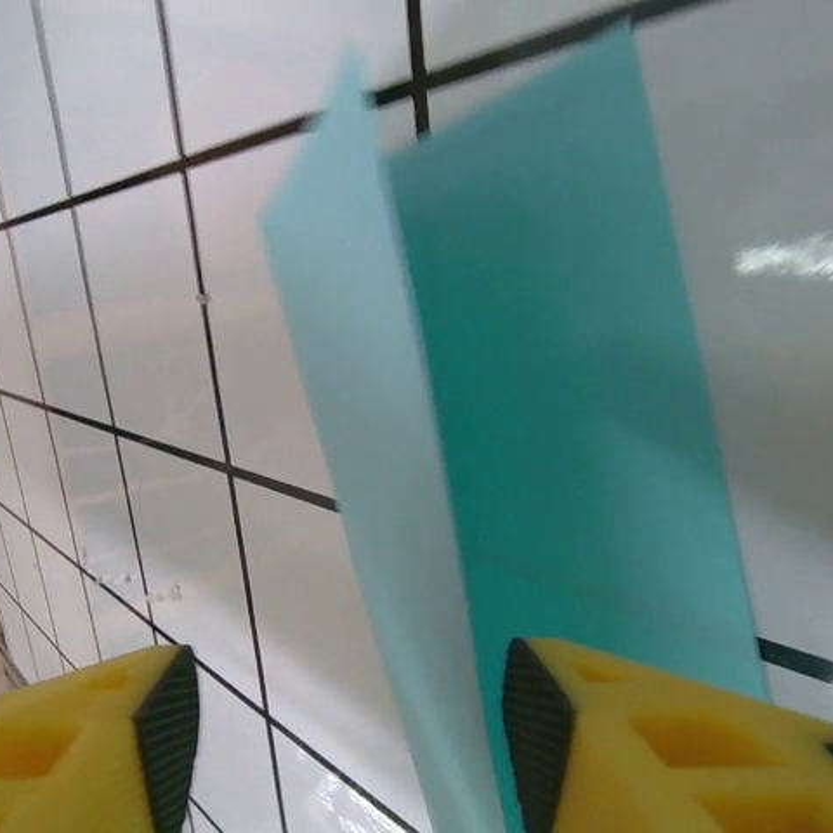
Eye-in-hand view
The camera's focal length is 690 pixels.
How far is the turquoise paper seen at column 570, row 412 from my fingertips, in centimetres? Answer in a sentence.
The turquoise paper seen at column 570, row 412 is located 6.6 cm from the end effector's fingertips.

